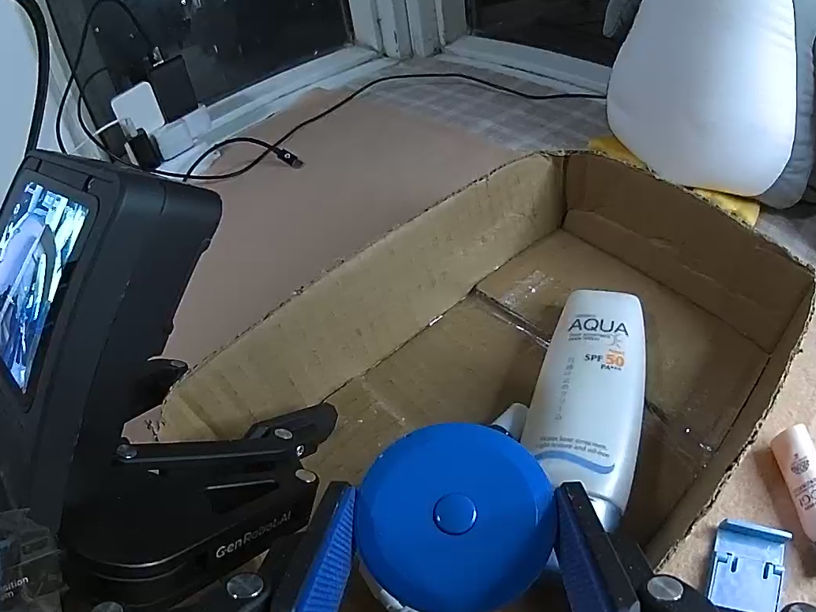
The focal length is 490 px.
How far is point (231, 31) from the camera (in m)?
0.429
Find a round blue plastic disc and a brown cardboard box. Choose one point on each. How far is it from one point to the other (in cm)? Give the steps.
Round blue plastic disc: pixel (453, 512), depth ≈ 10.8 cm
Brown cardboard box: pixel (435, 323), depth ≈ 26.1 cm
Difference across the image ≈ 5.7 cm
Depth difference = 26.1 − 10.8 = 15.3 cm
Straight-line distance = √(difference across the image² + depth difference²) = √(5.7² + 15.3²) = 16.3 cm
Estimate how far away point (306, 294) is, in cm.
20.0
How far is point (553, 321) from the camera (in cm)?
24.8
